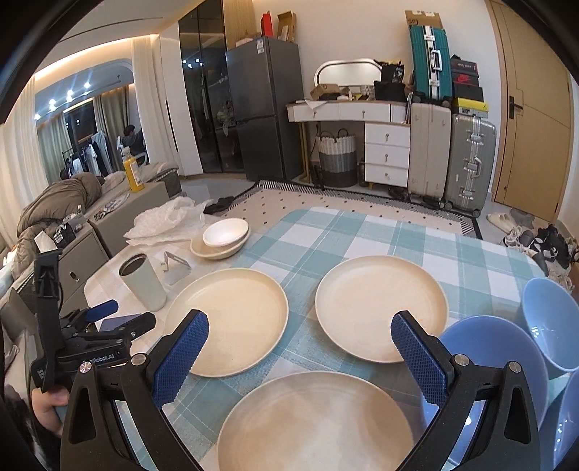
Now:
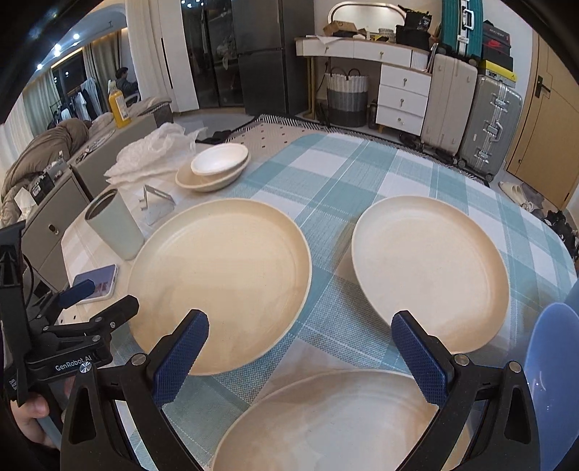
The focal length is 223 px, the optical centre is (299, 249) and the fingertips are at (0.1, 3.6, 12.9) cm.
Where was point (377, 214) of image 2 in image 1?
[338, 272]
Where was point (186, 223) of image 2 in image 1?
[202, 286]
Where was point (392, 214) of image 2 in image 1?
[352, 271]
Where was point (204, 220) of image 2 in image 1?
[215, 284]
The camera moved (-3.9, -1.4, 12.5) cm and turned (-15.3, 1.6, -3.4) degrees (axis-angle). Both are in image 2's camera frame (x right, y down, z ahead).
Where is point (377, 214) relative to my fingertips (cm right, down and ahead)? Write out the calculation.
In image 1: (338, 272)
Lens distortion: small
Corrected for the turn = (338, 272) rotated by (15.3, -1.6, 3.4) degrees = (332, 214)
Disparity in x = 332 − 377 = -45 px
Pixels from centre = 332 − 299 = 33 px
Depth = (focal length × move right − pixels from centre × move ahead) / disparity = (223 × (-3.9) − 33 × 12.5) / (-45) = (-869.7 − 412.5) / (-45) = -1282.2 / (-45) = 28.5 cm
Right of the camera ≈ 10.5 cm
Down from the camera ≈ -4.7 cm
Offset = (right, down, depth) − fingertips = (10.5, -4.7, 28.5) − (0.1, 3.6, 12.9) = (10.4, -8.3, 15.6) cm
Between the fingers? no
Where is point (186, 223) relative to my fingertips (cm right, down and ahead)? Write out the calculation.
In image 1: (202, 286)
Lens distortion: too large to triangulate
Depth by eye ≈ 28.6 cm
Right of the camera ≈ -16.0 cm
Down from the camera ≈ -3.7 cm
Offset = (right, down, depth) − fingertips = (-16.0, -3.7, 28.6) − (0.1, 3.6, 12.9) = (-16.1, -7.3, 15.7) cm
Between the fingers? no
